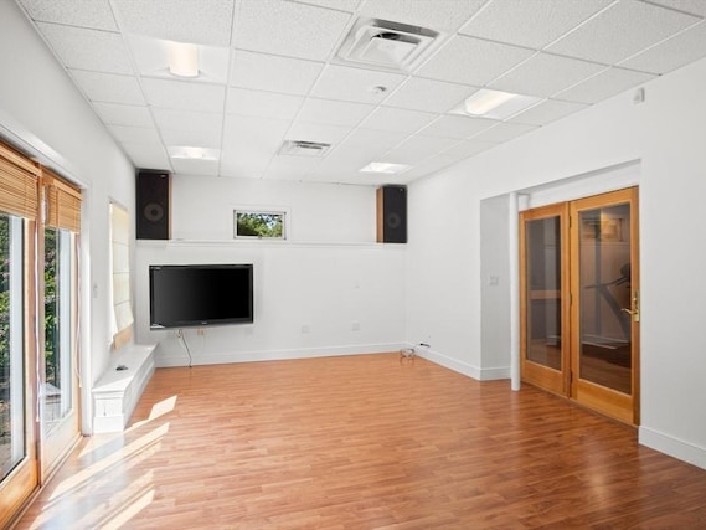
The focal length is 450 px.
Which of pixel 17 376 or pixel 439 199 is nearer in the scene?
pixel 17 376

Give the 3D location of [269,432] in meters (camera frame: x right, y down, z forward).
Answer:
(-0.71, 1.43, 3.87)

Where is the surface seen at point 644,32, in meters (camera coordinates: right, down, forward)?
(1.78, -1.42, 2.73)

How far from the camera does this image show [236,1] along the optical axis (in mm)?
2424

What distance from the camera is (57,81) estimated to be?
3088 millimetres

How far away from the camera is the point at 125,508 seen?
2.65 m

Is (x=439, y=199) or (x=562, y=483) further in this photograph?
(x=439, y=199)

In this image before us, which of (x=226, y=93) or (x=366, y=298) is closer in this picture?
(x=226, y=93)

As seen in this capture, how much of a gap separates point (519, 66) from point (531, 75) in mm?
195

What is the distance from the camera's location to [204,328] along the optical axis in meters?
6.66

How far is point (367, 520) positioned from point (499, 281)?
12.6ft

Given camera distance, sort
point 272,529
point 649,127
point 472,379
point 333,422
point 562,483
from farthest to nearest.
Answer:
1. point 472,379
2. point 333,422
3. point 649,127
4. point 562,483
5. point 272,529

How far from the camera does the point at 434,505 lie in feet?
8.68

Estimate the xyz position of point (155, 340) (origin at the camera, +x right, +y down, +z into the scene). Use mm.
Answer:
(-2786, 1070, 6450)

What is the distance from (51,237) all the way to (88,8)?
161 cm

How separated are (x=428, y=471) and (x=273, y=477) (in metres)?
1.05

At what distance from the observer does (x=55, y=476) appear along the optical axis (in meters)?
3.08

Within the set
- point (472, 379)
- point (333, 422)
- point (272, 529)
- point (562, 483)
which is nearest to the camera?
point (272, 529)

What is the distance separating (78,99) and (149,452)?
279 centimetres

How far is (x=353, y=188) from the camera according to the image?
7.57 metres

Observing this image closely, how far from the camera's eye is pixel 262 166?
20.4 feet

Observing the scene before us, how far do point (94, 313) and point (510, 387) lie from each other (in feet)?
14.4

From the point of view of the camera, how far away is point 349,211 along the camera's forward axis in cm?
755
